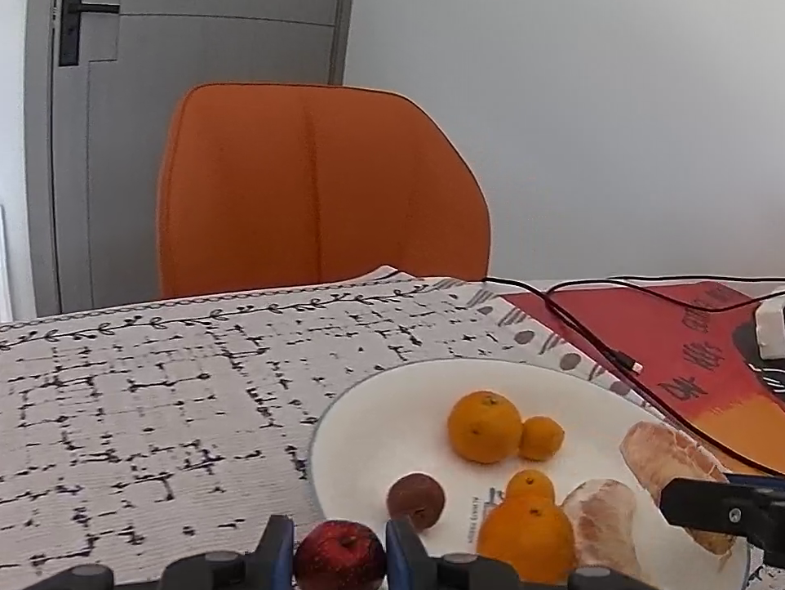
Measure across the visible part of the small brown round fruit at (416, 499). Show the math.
Real span ≈ 2.5 cm
Edge pixels: (390, 487), (442, 511)
Apparent span = sqrt((442 - 390)^2 + (511 - 487)^2) = 57 px
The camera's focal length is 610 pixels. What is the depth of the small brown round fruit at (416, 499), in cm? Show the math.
Depth = focal length * real span / apparent span = 610 * 2.5 / 57 = 26.8 cm
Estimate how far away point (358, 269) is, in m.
0.82
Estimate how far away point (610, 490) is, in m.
0.28
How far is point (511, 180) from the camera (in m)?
1.14
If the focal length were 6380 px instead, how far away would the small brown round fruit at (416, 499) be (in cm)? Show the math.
Depth = focal length * real span / apparent span = 6380 * 2.5 / 57 = 279.8 cm
